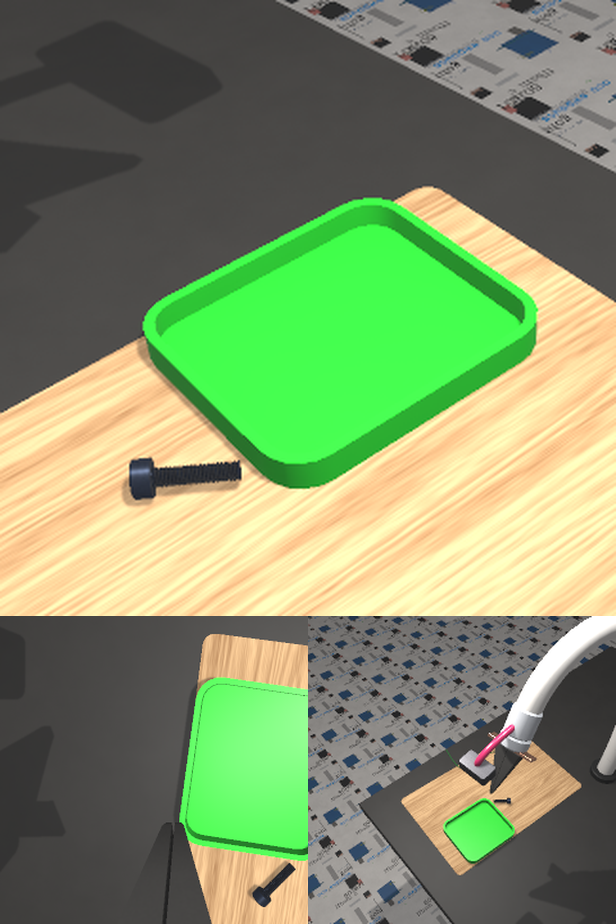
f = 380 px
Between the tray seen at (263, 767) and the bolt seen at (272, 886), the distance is 5 in.
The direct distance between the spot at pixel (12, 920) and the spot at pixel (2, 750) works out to 7 in.
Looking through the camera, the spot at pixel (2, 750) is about 17 in away.
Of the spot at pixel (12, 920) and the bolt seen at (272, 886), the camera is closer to the bolt seen at (272, 886).
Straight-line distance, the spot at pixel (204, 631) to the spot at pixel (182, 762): 5 in.
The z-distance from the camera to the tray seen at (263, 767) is 15 in.
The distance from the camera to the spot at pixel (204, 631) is 14 in.
